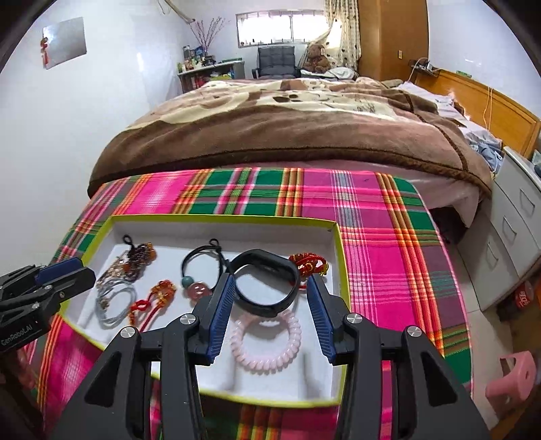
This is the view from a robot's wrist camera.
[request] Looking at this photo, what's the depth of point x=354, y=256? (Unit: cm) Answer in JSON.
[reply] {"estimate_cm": 19.5}
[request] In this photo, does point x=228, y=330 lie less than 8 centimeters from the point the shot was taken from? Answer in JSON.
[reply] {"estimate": false}
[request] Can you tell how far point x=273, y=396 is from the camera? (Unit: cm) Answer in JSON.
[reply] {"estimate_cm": 11.4}
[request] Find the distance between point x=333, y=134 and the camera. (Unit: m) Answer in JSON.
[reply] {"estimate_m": 0.558}
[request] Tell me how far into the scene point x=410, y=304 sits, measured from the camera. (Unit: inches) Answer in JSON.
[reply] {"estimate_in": 5.9}
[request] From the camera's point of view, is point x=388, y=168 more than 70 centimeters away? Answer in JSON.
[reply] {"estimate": false}
